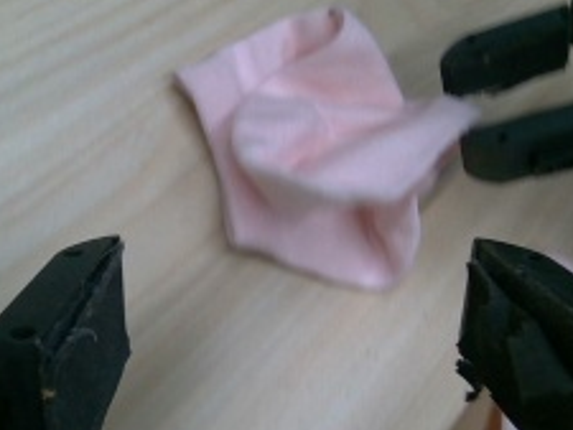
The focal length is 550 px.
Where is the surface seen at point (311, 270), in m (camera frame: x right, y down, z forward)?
(0.008, 0.018, 0.177)

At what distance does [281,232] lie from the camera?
17.4cm

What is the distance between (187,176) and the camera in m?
0.171

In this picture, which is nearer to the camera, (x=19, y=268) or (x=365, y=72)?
(x=19, y=268)

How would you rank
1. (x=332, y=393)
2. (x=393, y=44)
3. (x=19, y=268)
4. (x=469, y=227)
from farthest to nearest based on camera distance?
(x=393, y=44)
(x=469, y=227)
(x=332, y=393)
(x=19, y=268)

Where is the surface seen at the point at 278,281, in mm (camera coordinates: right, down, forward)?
(-3, 21, 171)

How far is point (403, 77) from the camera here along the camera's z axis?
0.230 m

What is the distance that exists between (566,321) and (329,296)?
0.340ft

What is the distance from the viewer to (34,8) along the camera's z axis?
6.66 inches

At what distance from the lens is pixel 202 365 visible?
15.1cm

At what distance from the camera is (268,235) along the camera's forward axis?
0.563 ft

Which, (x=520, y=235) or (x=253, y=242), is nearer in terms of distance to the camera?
(x=253, y=242)

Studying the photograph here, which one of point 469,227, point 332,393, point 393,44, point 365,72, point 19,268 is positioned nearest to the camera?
point 19,268

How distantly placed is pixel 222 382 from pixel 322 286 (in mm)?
46

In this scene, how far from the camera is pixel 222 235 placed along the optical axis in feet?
0.554

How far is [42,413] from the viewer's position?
0.066m

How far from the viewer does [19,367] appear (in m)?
0.064

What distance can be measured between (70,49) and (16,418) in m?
0.134

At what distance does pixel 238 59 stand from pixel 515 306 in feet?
0.435

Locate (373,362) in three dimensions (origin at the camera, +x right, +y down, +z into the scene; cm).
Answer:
(2.7, 4.7, 17.5)

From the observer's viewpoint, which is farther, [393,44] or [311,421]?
[393,44]

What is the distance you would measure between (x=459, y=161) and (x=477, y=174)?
47mm
